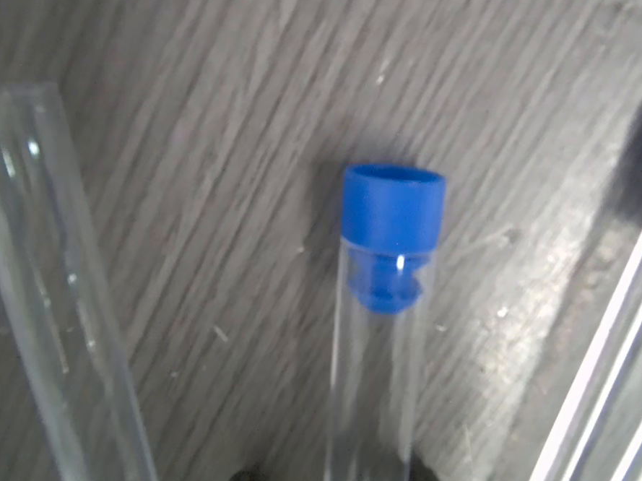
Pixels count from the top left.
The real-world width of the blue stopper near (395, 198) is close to 1.5 centimeters.
